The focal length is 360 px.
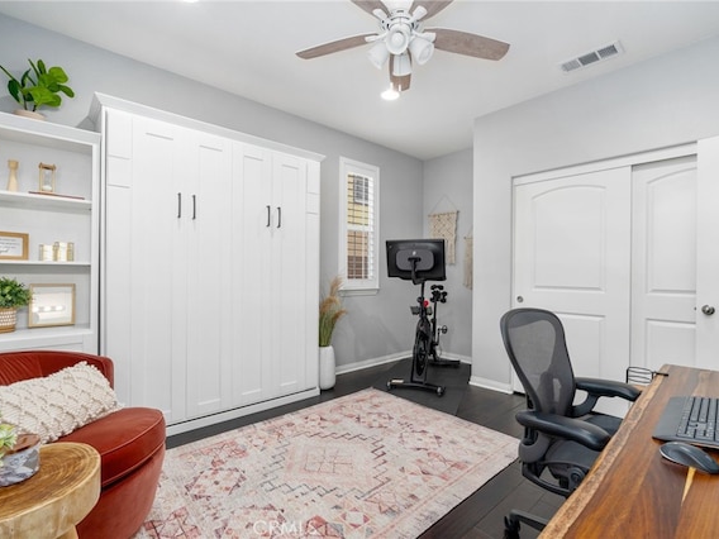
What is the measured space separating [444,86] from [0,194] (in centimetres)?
327

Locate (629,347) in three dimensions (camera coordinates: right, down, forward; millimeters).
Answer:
(2197, 633, 2806)

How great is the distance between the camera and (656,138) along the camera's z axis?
263cm

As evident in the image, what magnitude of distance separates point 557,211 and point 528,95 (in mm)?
1123

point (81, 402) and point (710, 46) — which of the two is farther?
point (710, 46)

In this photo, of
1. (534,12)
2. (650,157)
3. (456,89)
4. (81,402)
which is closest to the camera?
(81,402)

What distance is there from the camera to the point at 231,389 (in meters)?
2.92

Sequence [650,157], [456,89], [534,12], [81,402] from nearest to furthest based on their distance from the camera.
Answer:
[81,402] → [534,12] → [650,157] → [456,89]

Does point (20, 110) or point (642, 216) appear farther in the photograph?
point (642, 216)

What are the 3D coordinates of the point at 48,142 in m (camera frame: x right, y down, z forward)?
(-2.06, -0.84, 2.48)

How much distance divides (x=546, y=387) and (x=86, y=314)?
2.99m

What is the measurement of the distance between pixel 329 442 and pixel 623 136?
3.27 m

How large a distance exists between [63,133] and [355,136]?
285 centimetres

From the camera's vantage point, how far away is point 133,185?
8.27 feet

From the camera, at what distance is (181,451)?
2403 mm

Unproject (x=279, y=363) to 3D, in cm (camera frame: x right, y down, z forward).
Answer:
(-70, 83, 320)

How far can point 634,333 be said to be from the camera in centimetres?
281

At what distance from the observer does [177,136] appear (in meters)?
2.70

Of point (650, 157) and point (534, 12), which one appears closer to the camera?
point (534, 12)

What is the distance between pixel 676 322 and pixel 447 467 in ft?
6.80

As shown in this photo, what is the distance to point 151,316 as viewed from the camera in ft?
8.45

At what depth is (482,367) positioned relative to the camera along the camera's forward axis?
369 centimetres

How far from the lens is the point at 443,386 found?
3.66m
